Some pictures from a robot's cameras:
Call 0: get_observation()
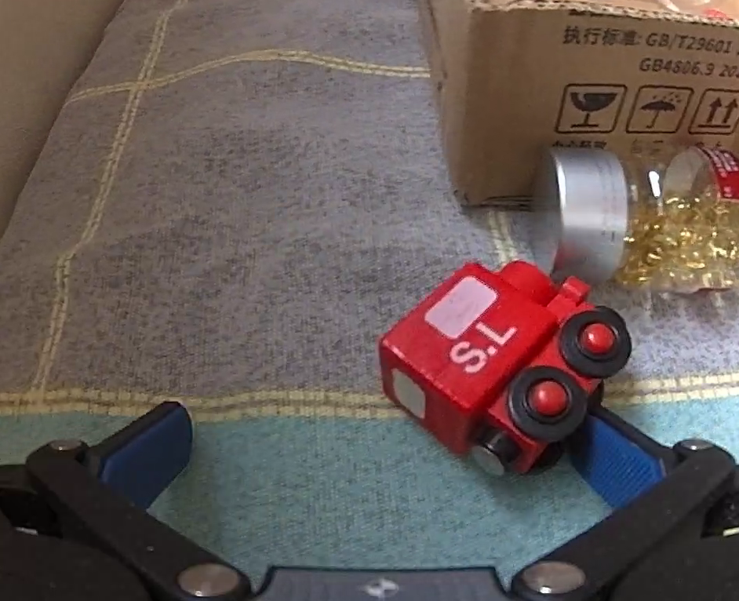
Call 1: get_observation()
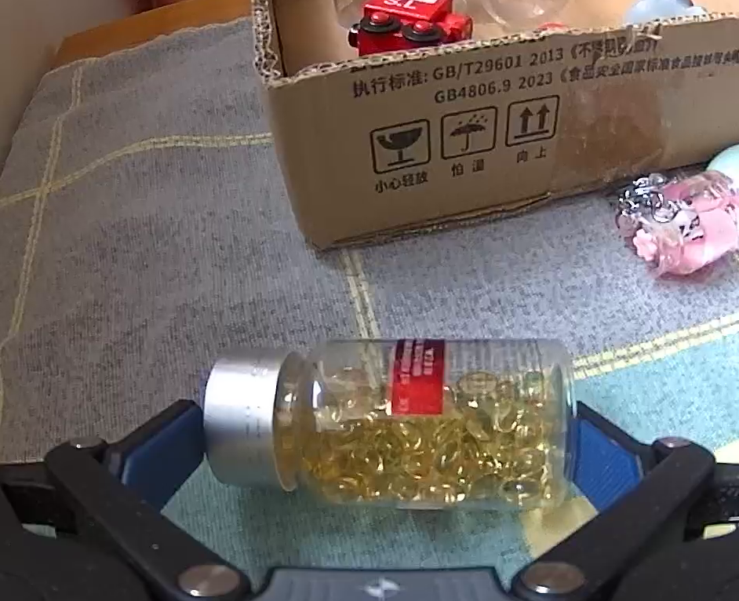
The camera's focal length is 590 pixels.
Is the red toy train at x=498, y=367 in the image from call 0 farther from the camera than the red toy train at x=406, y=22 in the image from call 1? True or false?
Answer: false
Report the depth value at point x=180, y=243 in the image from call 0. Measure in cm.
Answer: about 18.7 cm
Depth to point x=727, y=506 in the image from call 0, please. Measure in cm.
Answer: about 8.3 cm
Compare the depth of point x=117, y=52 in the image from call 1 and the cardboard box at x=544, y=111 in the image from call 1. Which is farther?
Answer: point x=117, y=52 in the image from call 1
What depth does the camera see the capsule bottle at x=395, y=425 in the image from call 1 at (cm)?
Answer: about 13.1 cm
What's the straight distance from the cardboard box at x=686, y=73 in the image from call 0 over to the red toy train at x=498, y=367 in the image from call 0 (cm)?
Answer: about 10.5 cm
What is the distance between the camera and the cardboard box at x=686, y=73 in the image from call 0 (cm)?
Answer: about 14.5 cm
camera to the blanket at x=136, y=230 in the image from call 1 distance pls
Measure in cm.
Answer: about 23.6 cm
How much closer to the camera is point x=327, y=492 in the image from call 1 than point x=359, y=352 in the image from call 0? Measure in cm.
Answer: 3.0 cm
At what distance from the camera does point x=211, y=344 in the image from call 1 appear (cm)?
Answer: about 20.1 cm
